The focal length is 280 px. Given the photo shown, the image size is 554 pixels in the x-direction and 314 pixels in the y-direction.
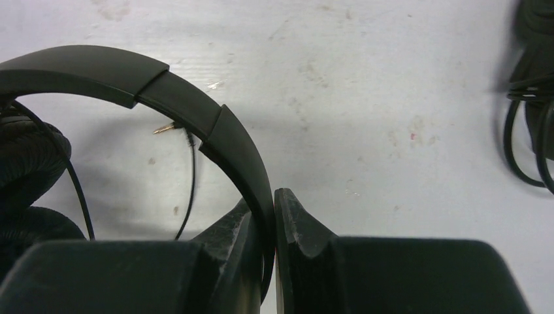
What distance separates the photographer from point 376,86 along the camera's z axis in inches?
9.39

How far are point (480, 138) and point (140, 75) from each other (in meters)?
0.296

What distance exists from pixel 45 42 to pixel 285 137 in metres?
0.181

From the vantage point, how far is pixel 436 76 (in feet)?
0.810

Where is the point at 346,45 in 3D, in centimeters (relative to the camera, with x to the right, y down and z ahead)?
(5.8, -9.0, 22.8)

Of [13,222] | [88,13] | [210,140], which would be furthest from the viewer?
[88,13]

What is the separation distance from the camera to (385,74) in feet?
0.782

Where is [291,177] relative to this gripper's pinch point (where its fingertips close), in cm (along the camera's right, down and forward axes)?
(1.7, -0.1, 8.8)

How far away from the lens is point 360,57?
0.761ft

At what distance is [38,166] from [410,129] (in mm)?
260

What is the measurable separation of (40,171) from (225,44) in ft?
0.465

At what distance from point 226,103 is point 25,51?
13.8 centimetres

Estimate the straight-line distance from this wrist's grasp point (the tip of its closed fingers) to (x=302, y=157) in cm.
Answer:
9.3

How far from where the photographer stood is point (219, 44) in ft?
0.693

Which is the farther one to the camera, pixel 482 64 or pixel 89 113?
pixel 482 64

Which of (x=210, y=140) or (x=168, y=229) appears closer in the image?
(x=210, y=140)

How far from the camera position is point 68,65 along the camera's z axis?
79 mm

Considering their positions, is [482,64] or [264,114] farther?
[482,64]

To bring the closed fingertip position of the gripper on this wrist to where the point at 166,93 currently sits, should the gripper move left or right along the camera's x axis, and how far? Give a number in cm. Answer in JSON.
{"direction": "left", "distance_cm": 2.9}

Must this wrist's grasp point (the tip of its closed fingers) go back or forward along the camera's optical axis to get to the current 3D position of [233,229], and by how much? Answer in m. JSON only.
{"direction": "back", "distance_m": 0.063}

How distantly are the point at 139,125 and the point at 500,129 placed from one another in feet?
1.055

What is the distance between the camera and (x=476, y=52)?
0.250m

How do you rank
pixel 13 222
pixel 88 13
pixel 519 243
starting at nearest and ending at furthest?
pixel 13 222, pixel 88 13, pixel 519 243

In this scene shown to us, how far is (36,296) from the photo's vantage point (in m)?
0.029

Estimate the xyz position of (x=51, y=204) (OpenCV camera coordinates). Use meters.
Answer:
(-0.166, 0.036, 0.208)

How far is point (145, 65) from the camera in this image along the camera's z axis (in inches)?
3.45

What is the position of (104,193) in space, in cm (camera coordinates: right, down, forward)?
(-12.9, 2.8, 21.3)
